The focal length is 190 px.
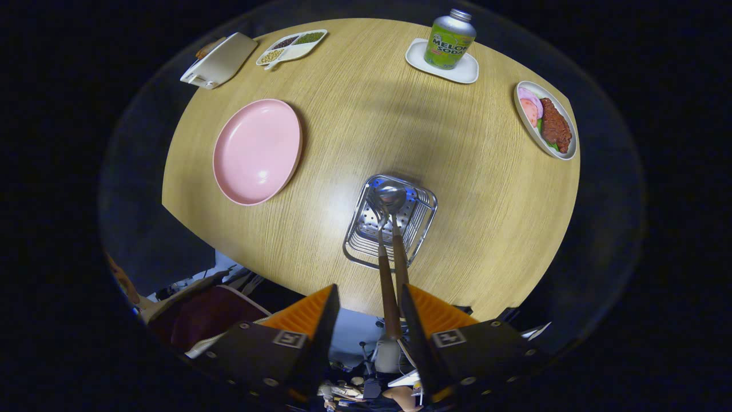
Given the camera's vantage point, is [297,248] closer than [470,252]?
No

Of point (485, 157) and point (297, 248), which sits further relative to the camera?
point (297, 248)

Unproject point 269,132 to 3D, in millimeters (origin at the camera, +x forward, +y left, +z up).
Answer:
(246, 166, 153)

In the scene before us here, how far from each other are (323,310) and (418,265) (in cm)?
21.0

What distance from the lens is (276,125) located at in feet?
0.80

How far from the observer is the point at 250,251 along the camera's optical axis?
0.30m

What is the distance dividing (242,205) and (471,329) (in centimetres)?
33.6

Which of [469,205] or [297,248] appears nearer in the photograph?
[469,205]

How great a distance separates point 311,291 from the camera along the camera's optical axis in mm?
304

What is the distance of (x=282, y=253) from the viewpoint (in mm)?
291

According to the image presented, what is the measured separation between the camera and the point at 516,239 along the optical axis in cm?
25.1

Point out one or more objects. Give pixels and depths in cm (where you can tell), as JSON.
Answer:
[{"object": "spoon", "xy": [390, 196], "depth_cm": 23.8}, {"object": "wire cutlery holder", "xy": [422, 213]}, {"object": "beige box", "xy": [220, 60]}, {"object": "fork", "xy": [378, 220]}, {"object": "green soda can", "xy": [449, 39]}, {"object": "pink plate", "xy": [257, 151], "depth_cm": 25.4}]

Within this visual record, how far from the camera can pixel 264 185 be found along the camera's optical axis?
0.868 feet

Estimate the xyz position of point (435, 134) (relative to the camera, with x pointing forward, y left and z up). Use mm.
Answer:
(234, -92, 129)

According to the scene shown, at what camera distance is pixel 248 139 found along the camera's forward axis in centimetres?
24.8

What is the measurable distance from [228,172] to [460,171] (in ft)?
1.27

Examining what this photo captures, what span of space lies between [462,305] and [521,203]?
0.24m

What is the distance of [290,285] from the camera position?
305 mm
